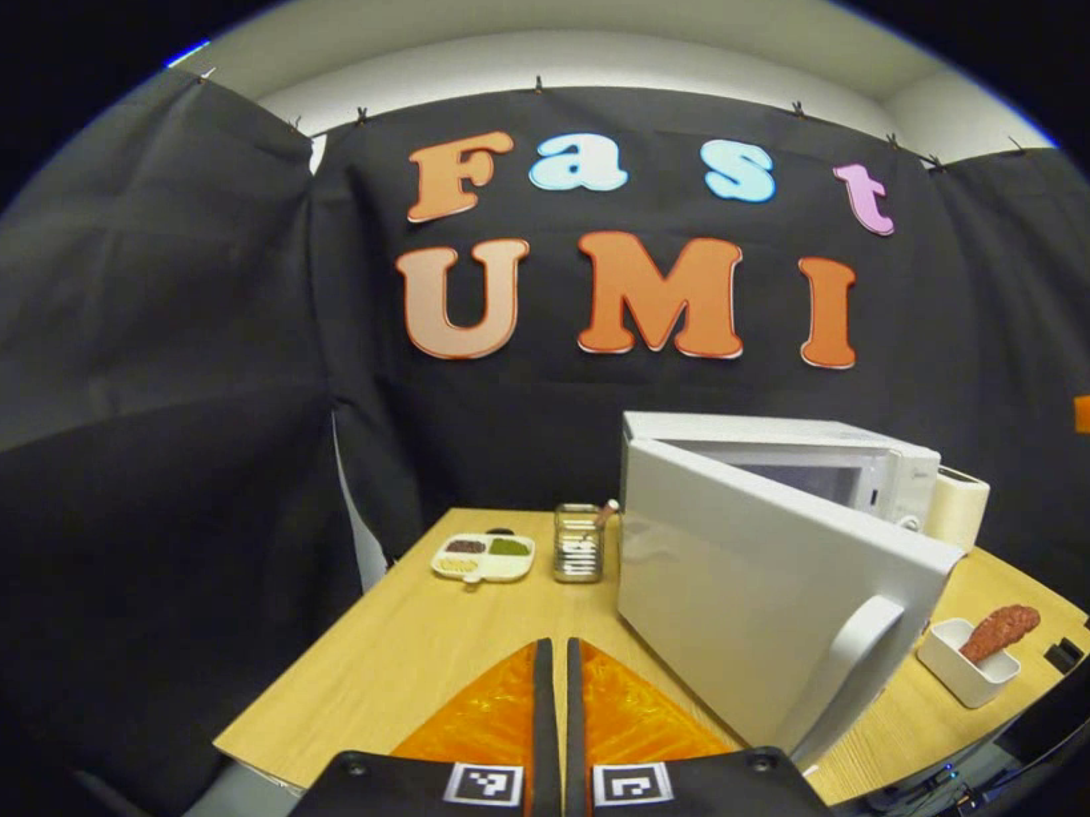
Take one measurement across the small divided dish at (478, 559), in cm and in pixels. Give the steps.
True size ≈ 17.4 cm
Edge pixels: (431, 558), (534, 558)
Size in pixels = 534 − 431 = 103 px
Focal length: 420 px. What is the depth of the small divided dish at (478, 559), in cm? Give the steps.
Distance = focal length × true size / size in pixels = 420 × 17.4 / 103 = 71.0 cm
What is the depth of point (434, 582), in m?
0.622
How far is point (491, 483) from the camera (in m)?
1.030
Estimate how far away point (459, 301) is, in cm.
90.4
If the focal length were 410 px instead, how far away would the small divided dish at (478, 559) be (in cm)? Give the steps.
Distance = focal length × true size / size in pixels = 410 × 17.4 / 103 = 69.3 cm
